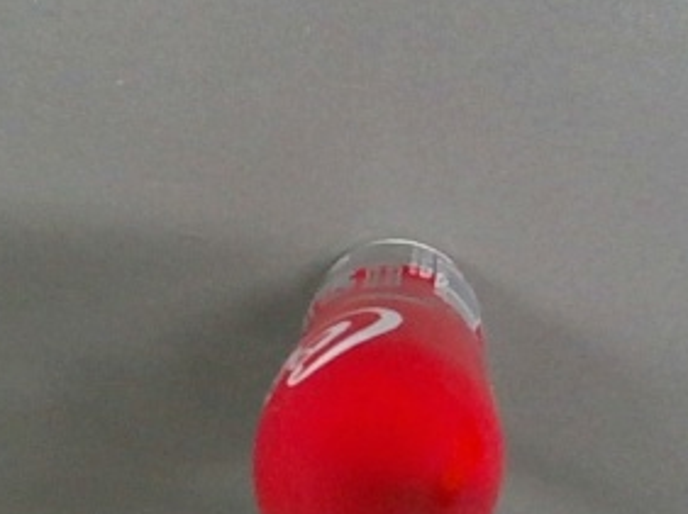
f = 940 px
**Question:** I want the one farther from the camera, the bottle at 381,451 or the point at 142,10.
**Answer:** I think the point at 142,10.

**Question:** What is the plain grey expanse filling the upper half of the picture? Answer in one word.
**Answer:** Surface

**Question:** Please compute the straight-line distance between the point at 189,322 and the bottle at 381,451.
**Answer:** Approximately 6 inches.

**Question:** Guess how far the point at 345,54 is from the lens.
**Answer:** Its depth is about 11 inches.

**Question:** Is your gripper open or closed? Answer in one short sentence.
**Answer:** I can't tell, because my gripper isn't visible in the photo.

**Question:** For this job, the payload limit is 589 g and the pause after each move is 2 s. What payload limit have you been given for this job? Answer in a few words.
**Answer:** 589 g

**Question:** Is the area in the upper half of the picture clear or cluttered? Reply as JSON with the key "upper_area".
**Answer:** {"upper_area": "clear"}

**Question:** How far is the point at 657,261 away from the point at 142,10?
**Answer:** Just about 7 inches.

